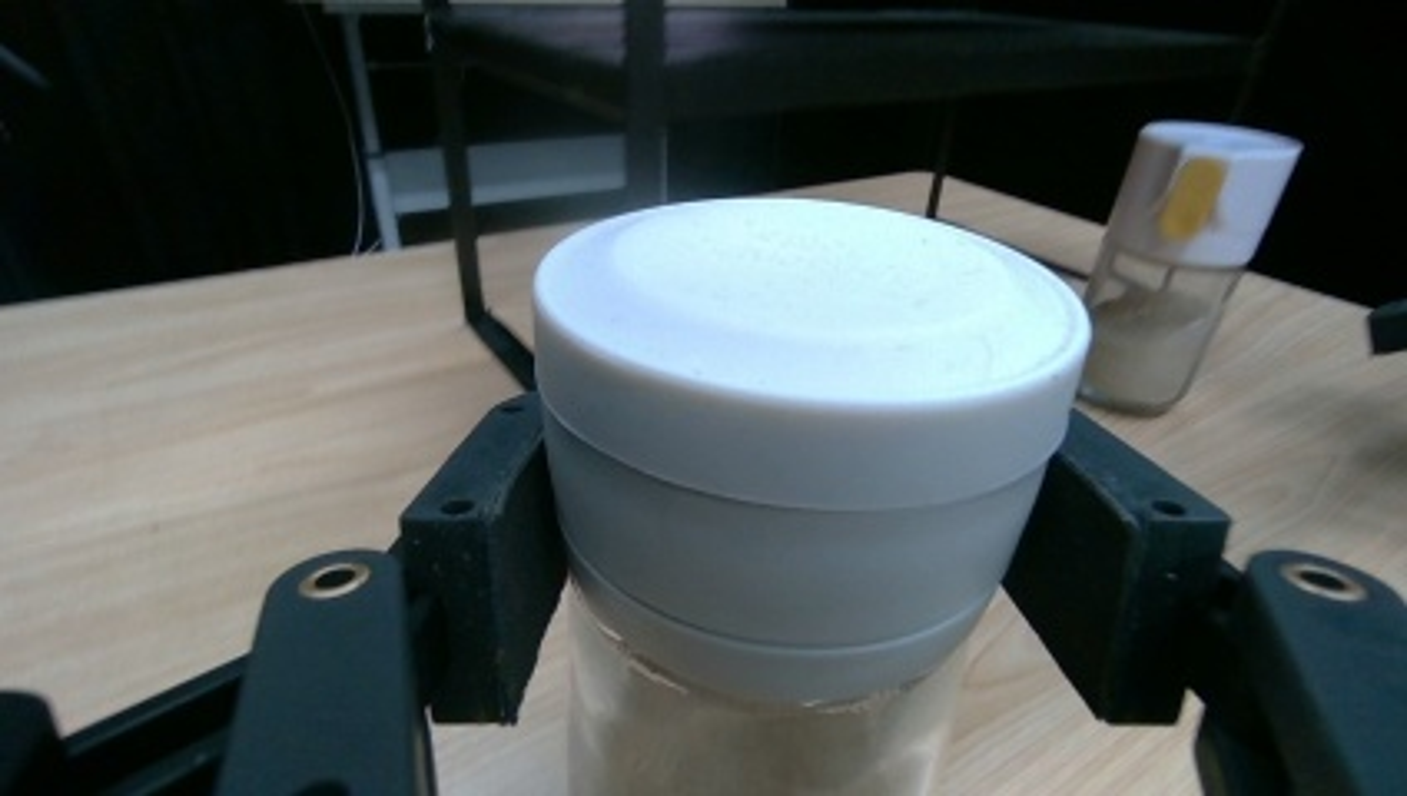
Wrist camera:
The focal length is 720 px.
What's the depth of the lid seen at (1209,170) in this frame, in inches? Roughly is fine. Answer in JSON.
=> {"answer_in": 11}
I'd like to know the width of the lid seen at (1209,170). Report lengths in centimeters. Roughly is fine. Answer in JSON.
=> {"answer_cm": 6}
